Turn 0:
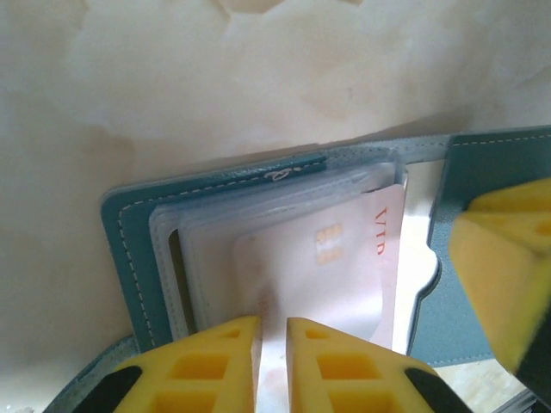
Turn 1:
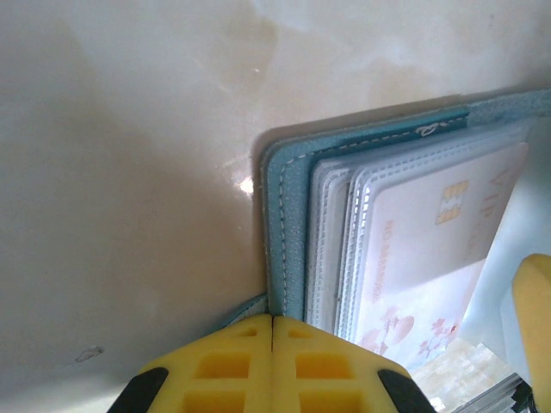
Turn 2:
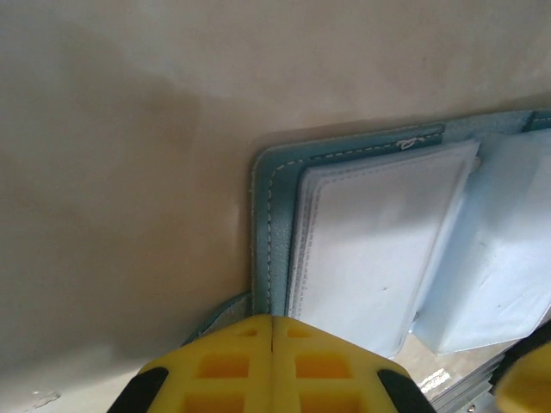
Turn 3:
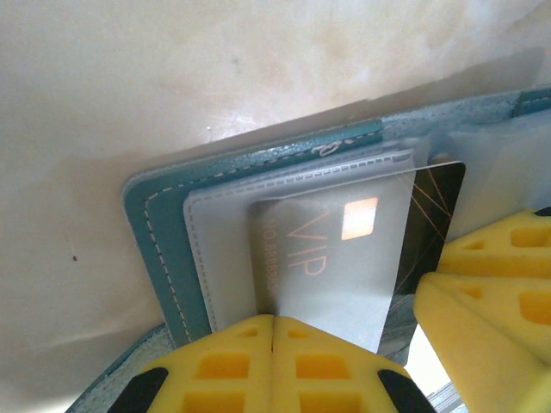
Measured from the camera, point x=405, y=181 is 8 cm away.
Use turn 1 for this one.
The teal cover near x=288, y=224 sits 8 cm from the camera.
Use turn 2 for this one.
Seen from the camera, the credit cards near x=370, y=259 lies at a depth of 10 cm.
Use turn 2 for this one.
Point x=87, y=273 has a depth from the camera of 7 cm.
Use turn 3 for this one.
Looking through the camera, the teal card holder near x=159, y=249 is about 7 cm away.
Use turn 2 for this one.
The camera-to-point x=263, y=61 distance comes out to 6 cm.
